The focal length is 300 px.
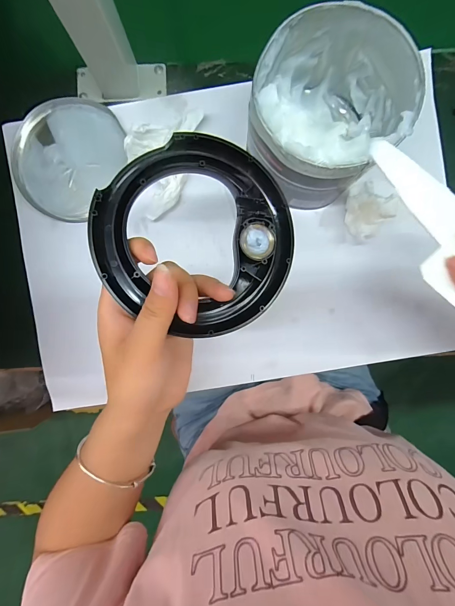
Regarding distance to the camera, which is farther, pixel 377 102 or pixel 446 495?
pixel 377 102

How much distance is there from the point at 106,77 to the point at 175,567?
419mm

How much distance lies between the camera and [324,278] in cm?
33.7

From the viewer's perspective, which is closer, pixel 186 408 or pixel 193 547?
pixel 193 547

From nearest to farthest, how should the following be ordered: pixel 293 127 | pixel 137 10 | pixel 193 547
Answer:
pixel 193 547 < pixel 293 127 < pixel 137 10

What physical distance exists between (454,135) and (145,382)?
1.368ft

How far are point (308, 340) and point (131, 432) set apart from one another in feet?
0.677

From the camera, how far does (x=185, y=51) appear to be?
0.782 metres

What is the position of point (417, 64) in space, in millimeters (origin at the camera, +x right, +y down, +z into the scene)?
(145, -182, 230)

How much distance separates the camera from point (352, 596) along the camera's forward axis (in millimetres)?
157

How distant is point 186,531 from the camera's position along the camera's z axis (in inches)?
8.03

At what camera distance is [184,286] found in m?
0.184

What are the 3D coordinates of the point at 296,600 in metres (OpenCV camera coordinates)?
(0.037, 0.160, 0.160)

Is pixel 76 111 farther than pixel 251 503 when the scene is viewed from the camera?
Yes

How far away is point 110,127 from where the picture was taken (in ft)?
1.075

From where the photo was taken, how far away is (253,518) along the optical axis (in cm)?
19.6

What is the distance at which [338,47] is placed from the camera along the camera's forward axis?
26.8cm

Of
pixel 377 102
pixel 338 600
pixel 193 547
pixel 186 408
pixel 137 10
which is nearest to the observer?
pixel 338 600

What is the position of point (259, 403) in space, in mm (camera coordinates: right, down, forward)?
(42, 133, 396)

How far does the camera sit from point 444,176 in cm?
33.1

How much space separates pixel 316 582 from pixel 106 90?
44.5 cm

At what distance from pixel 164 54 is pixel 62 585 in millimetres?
1009

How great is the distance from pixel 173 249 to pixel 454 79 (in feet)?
1.167
